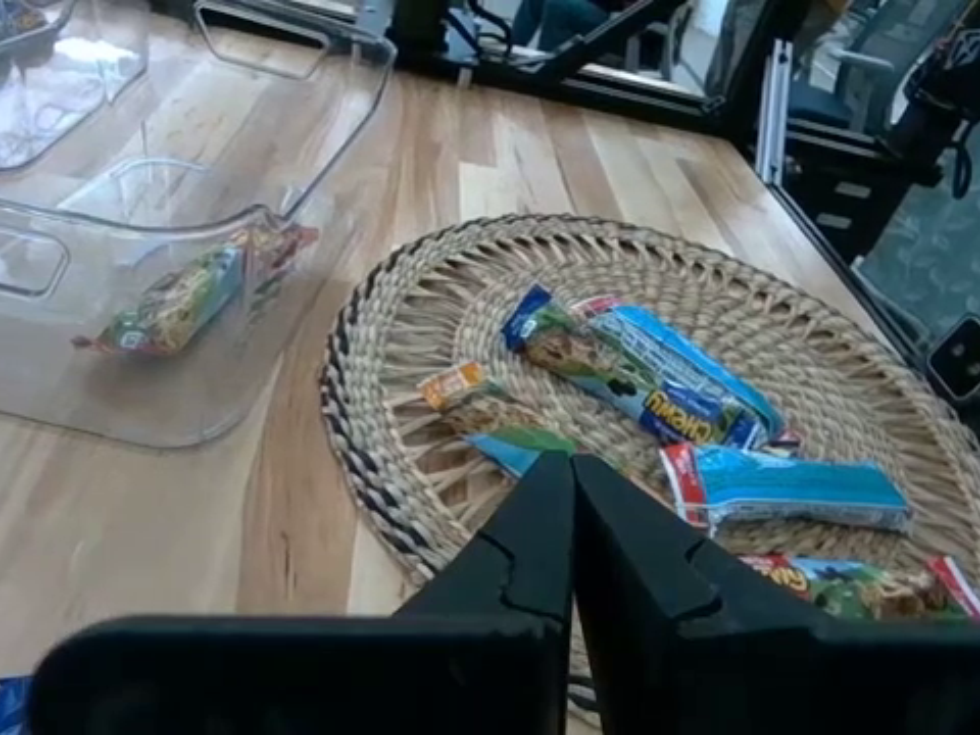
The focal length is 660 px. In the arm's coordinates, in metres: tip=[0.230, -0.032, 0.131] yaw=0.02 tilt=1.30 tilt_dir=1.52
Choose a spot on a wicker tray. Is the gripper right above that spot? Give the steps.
Wicker tray: at (923, 442)
Where the gripper would land: below the picture
Offset right in the picture: about 0.233 m
Offset up in the picture: about 0.183 m
Picture right, in the arm's axes = (cos(yaw), sin(yaw)) = (cos(0.02), sin(0.02)) = (1.000, 0.020)
Picture up, in the arm's axes = (-sin(yaw), cos(yaw)) = (-0.020, 1.000)
Move = offset right * picture right + offset up * picture up = 0.233 * (1.000, 0.020) + 0.183 * (-0.020, 1.000) = (0.229, 0.188) m
Target = tip + move = (0.230, -0.032) + (0.229, 0.188) = (0.459, 0.156) m
Distance to move = sqrt(0.229^2 + 0.188^2) = 0.296 m
Lined up (within 0.02 m)? 0.296 >= 0.02, so no
